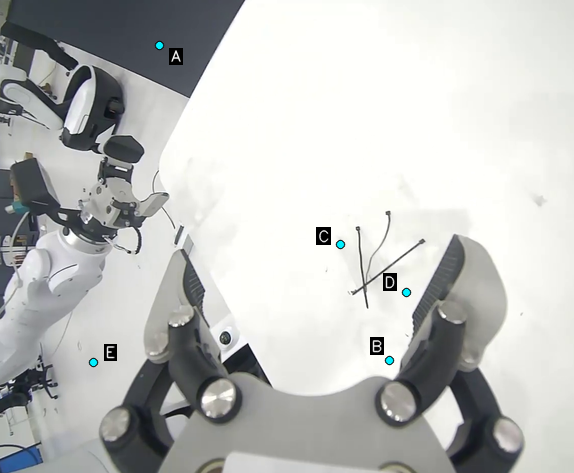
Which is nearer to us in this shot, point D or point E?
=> point D
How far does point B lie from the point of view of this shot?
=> 27.0 centimeters
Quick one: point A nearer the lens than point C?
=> no
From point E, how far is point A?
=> 294.3 centimeters
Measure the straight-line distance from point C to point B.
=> 14.6 centimeters
